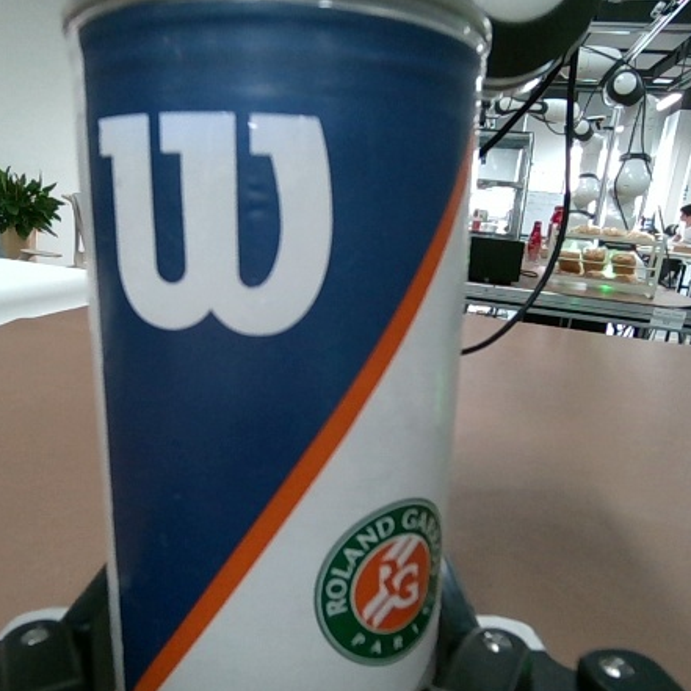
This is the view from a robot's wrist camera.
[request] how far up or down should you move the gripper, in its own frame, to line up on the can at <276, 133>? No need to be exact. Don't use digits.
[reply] Up by ninety-eight millimetres.
